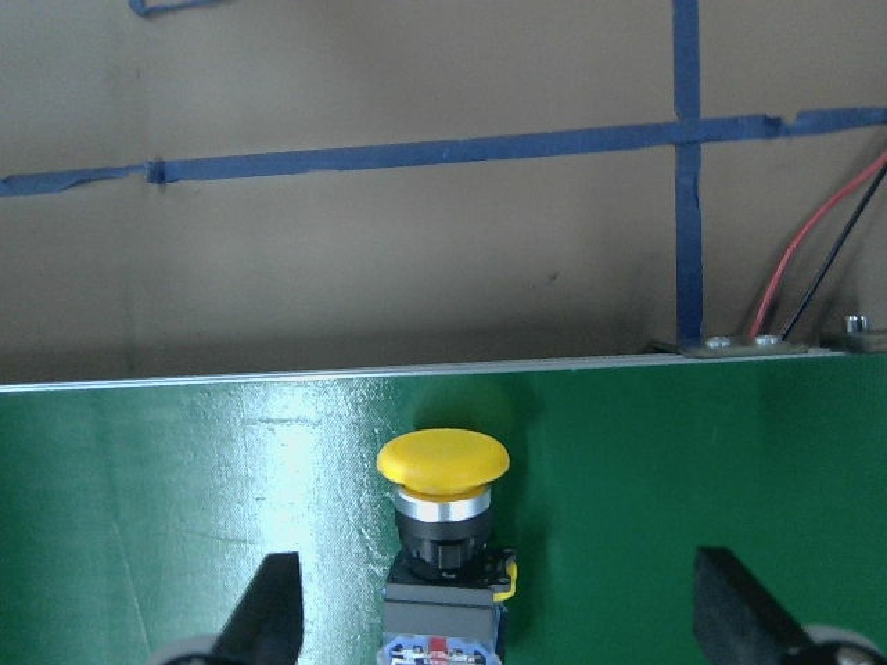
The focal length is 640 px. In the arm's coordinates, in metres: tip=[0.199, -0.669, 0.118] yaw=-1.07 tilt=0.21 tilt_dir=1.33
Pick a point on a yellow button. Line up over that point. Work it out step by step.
Yellow button: at (435, 463)
Going straight down, the gripper lands at: (508, 510)
Offset right in the picture: about -0.022 m
Offset up in the picture: about 0.019 m
Picture right, in the arm's axes = (cos(yaw), sin(yaw)) = (cos(-1.07), sin(-1.07)) = (0.480, -0.877)
Picture up, in the arm's axes = (-sin(yaw), cos(yaw)) = (0.877, 0.480)
Move = offset right * picture right + offset up * picture up = -0.022 * (0.480, -0.877) + 0.019 * (0.877, 0.480) = (0.006, 0.028) m
Goal = tip + move = (0.199, -0.669) + (0.006, 0.028) = (0.205, -0.641) m
Length of the move = sqrt(0.006^2 + 0.028^2) = 0.029 m
Lined up already (within 0.02 m)? 0.029 >= 0.02, so no
